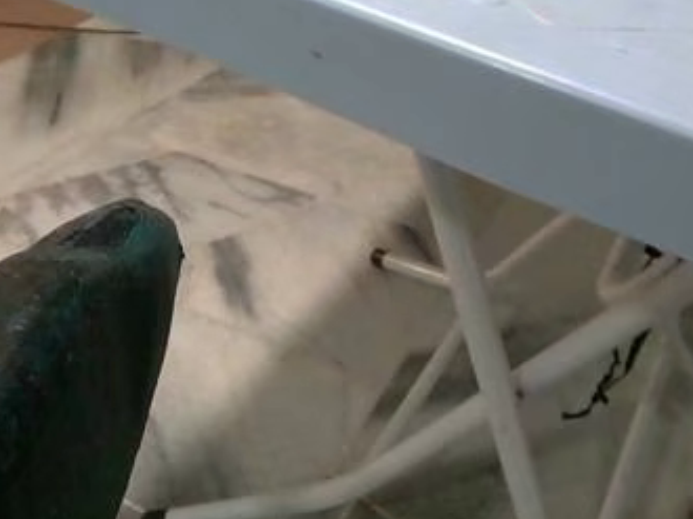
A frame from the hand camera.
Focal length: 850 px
What distance is the surface at (628, 61) from the camera at?
~248mm
Estimate how far the surface at (187, 427) lies from the surface at (429, 118) in the physical scene.
~821mm
What's the range from the camera to the surface at (568, 19)?
~266mm
Guess how far the surface at (486, 412) is from the lens.
~631mm
please estimate depth for the surface at (255, 446)
~1014mm
